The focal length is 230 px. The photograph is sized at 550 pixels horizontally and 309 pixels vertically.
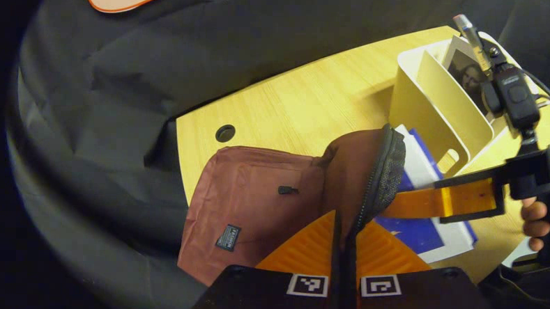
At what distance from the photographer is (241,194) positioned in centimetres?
38.2

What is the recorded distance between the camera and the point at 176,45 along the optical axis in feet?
1.39

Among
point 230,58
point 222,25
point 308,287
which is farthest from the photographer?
point 230,58

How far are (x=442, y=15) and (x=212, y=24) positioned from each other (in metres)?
0.77

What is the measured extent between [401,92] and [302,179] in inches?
10.74

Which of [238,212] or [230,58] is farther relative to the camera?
[230,58]

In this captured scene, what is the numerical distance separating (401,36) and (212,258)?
3.082 ft

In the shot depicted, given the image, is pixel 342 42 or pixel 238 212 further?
pixel 342 42

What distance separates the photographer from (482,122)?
0.27 metres

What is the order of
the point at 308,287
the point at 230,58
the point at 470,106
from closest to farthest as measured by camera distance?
the point at 308,287
the point at 470,106
the point at 230,58

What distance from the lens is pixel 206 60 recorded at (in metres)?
0.49

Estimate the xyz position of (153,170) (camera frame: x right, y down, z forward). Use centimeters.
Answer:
(-34.5, 6.2, 55.6)

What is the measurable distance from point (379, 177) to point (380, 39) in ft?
2.34

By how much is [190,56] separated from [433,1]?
0.74m

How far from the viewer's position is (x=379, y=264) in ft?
0.27

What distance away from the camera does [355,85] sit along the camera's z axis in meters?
0.56

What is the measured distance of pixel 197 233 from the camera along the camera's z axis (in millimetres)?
358

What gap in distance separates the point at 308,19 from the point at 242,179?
0.44m

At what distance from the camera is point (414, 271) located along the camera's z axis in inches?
2.76

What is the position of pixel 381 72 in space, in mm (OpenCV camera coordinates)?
(309, -280, 564)

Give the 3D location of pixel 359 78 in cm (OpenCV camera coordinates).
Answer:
(23.6, -24.7, 57.0)

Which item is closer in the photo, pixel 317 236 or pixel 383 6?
pixel 317 236

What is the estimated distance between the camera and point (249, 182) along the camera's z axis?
1.273 feet
